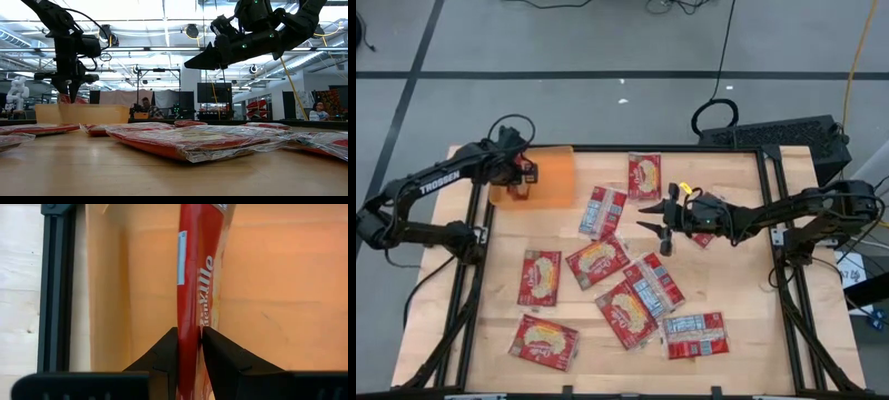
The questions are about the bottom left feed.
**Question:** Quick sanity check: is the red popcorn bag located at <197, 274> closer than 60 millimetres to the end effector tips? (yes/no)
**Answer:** yes

